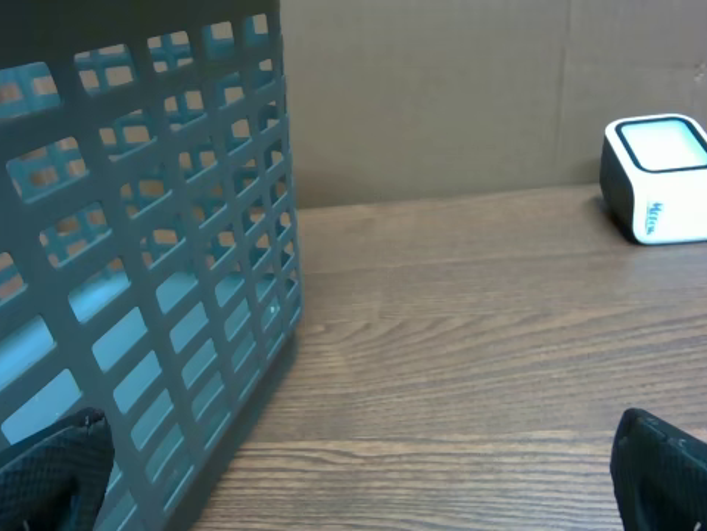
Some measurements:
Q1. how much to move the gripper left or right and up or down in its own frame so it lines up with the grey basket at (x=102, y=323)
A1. To center the grey basket at (x=102, y=323) on the tool axis, the gripper moves 3.6 inches left and 0.9 inches down.

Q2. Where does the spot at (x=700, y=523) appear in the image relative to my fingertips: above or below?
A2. In the image, the spot at (x=700, y=523) is below the fingertips.

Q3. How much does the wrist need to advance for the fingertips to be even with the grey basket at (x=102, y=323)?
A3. The forward distance from the fingertips along the gripper's pointing direction to the grey basket at (x=102, y=323) is 2.9 inches.

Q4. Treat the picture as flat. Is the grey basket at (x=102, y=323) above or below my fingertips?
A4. The grey basket at (x=102, y=323) appears above the fingertips in the picture.

